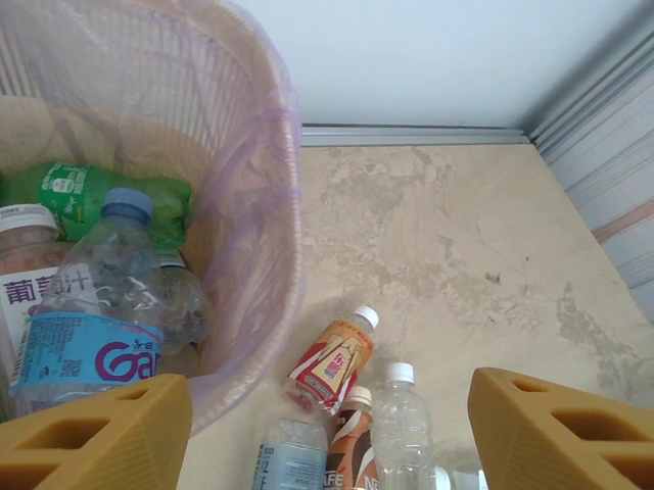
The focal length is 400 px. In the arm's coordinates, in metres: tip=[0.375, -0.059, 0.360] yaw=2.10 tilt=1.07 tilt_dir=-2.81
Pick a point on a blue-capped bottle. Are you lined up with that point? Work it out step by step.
Blue-capped bottle: at (92, 339)
Going straight down, the gripper lands at: (195, 470)
Gap right in the image ≈ -0.079 m
Gap up in the image ≈ 0.047 m
Image right, in the arm's axes = (cos(yaw), sin(yaw)) = (cos(2.10), sin(2.10)) = (-0.505, 0.863)
Image up, in the arm's axes = (-sin(yaw), cos(yaw)) = (-0.863, -0.505)
Move = gap right × image right + gap up × image up = -0.079 × (-0.505, 0.863) + 0.047 × (-0.863, -0.505) = (-0.001, -0.092) m
Target = tip + move = (0.375, -0.059) + (-0.001, -0.092) = (0.374, -0.151) m
Distance to move = √((-0.001)² + (-0.092)²) = 0.092 m
Lined up (within 0.02 m)? 0.092 ≥ 0.02, so no
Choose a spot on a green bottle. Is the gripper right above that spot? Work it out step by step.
Green bottle: at (72, 189)
Going straight down, the gripper lands at: (195, 470)
Gap right in the image ≈ -0.131 m
Gap up in the image ≈ 0.164 m
Image right, in the arm's axes = (cos(yaw), sin(yaw)) = (cos(2.10), sin(2.10)) = (-0.505, 0.863)
Image up, in the arm's axes = (-sin(yaw), cos(yaw)) = (-0.863, -0.505)
Move = gap right × image right + gap up × image up = -0.131 × (-0.505, 0.863) + 0.164 × (-0.863, -0.505) = (-0.075, -0.196) m
Target = tip + move = (0.375, -0.059) + (-0.075, -0.196) = (0.300, -0.255) m
Distance to move = √((-0.075)² + (-0.196)²) = 0.210 m
Lined up (within 0.02 m)? 0.210 ≥ 0.02, so no
